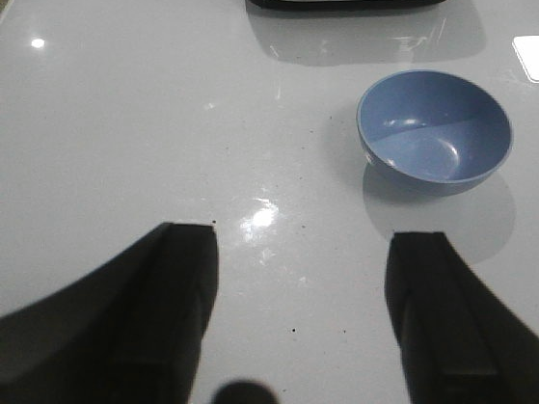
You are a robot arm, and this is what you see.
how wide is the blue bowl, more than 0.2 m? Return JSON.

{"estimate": false}

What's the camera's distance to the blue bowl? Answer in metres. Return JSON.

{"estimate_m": 0.472}

